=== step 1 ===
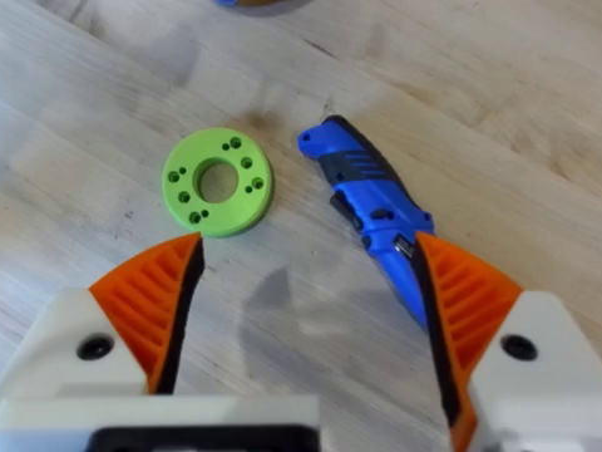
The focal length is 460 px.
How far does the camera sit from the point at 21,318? Roughly 37.7 centimetres.
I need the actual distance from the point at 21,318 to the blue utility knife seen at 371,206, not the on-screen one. That's roughly 29.9 centimetres.
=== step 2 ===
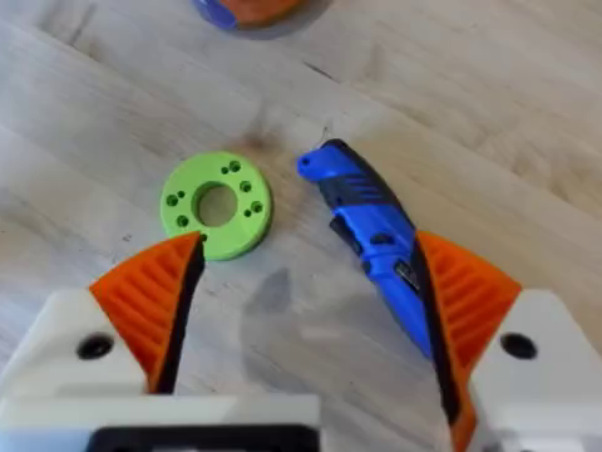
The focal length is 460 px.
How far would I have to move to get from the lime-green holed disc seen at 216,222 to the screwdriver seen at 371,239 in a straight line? 12.8 centimetres or so.
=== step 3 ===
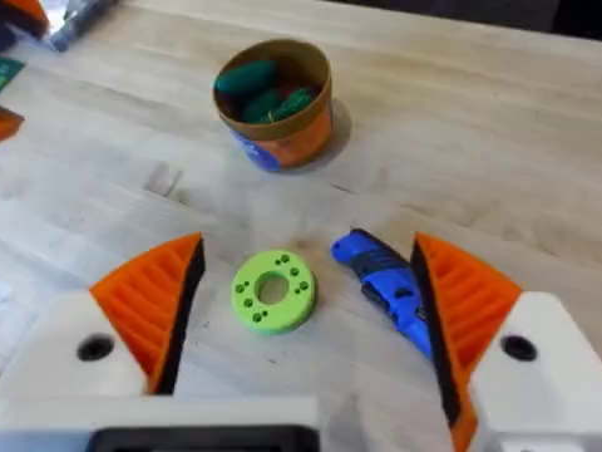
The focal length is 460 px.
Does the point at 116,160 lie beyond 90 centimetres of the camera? No.
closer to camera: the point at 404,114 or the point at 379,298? The point at 379,298 sits closer.
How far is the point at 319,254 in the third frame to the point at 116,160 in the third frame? 33.3 centimetres or so.
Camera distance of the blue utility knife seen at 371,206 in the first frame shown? Looks like 33.4 centimetres.
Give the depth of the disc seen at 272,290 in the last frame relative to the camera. Somewhere near 48.9 centimetres.
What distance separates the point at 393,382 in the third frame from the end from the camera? That's 35.8 centimetres.
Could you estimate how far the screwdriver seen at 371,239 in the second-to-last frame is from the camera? Estimated at 33.1 centimetres.
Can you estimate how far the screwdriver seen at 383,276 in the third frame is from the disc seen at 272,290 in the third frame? Approximately 12.2 centimetres.
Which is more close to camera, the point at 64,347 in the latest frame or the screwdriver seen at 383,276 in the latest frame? Looks like the point at 64,347 in the latest frame.
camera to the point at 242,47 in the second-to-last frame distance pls Estimated at 40.6 centimetres.
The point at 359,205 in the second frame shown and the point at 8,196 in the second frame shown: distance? Estimated: 30.1 centimetres.
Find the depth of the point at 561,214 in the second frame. I'd estimate 37.1 centimetres.
